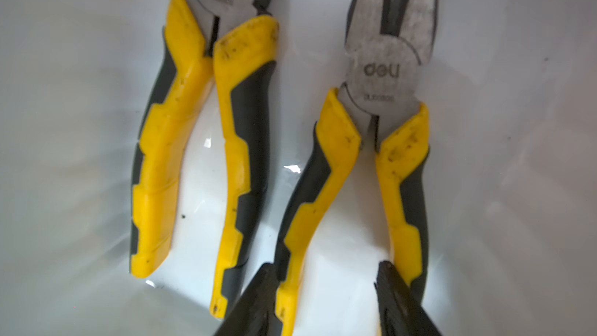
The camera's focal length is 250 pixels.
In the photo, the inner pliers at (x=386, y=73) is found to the right of the gripper.
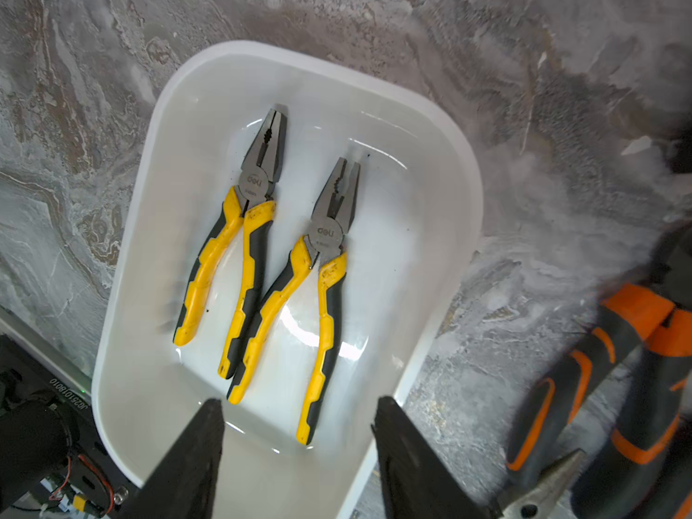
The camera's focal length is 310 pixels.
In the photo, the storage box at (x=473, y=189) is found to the right of the gripper.
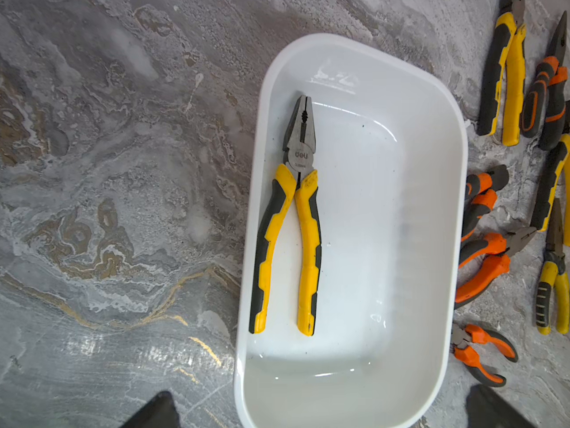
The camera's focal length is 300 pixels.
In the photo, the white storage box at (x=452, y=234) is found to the right of the gripper.
